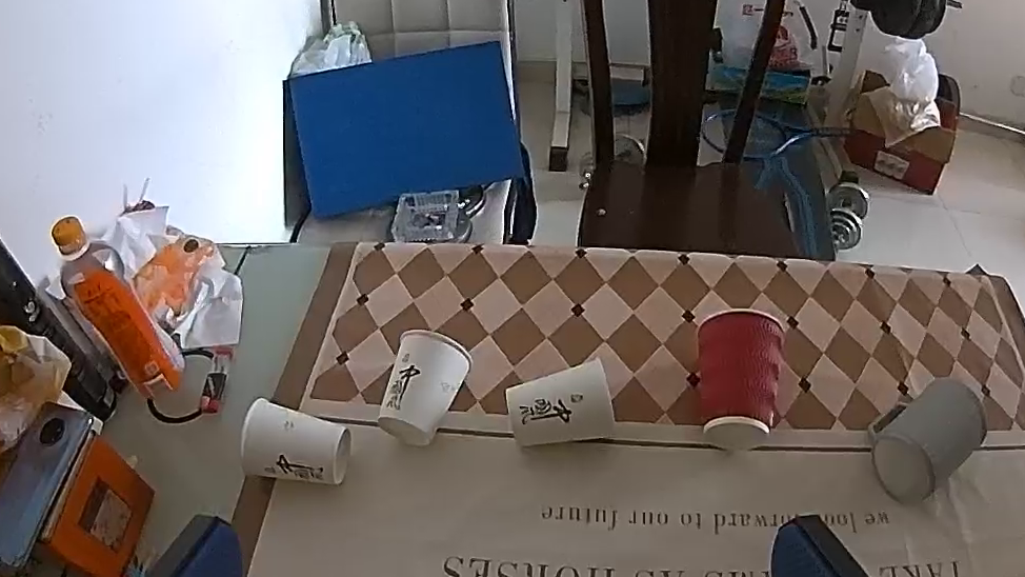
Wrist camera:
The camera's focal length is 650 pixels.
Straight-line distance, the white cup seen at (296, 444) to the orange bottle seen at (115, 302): 22.6 cm.
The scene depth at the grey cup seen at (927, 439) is 47.0 cm.
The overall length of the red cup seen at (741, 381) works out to 12.6 cm.
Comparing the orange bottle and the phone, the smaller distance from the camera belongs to the phone.
